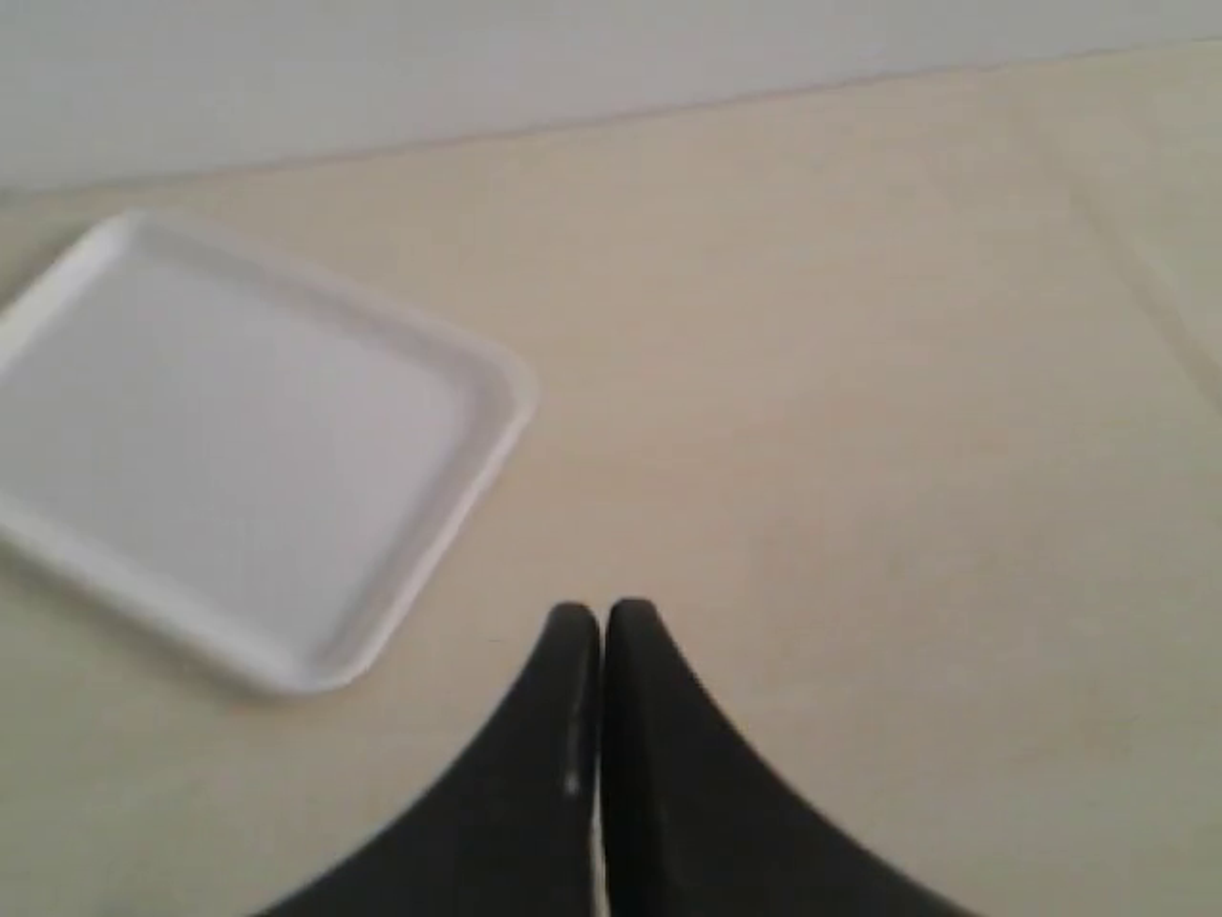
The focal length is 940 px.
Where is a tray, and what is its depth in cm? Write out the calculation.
Position in the image: (230, 438)
Edges: (126, 615), (314, 276)
Span in the image = sqrt((314 - 126)^2 + (615 - 276)^2) = 388 px
Real span ≈ 18.8 cm
Depth = focal length * real span / span in the image = 940 * 18.8 / 388 = 45.5 cm
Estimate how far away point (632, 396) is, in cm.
46.8
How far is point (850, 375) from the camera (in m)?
0.475
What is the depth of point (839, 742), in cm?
38.0
